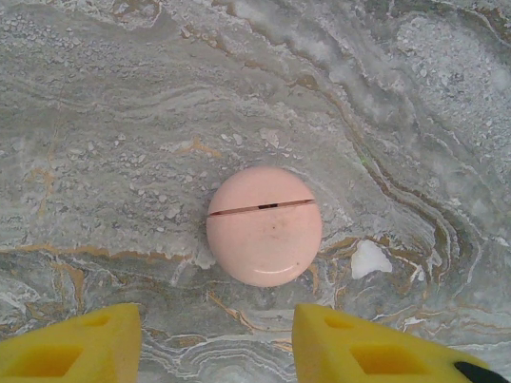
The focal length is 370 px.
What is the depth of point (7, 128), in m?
0.16
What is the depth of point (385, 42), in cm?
19.2
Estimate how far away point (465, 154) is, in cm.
19.4
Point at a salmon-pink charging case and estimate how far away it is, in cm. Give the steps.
Location: (265, 226)
Edges: (264, 166), (264, 286)
Apparent span = 286 − 166 = 120 px
True span ≈ 4.9 cm
Distance from the camera = focal length × true span ÷ apparent span = 370 × 4.9 ÷ 120 = 15.1 cm
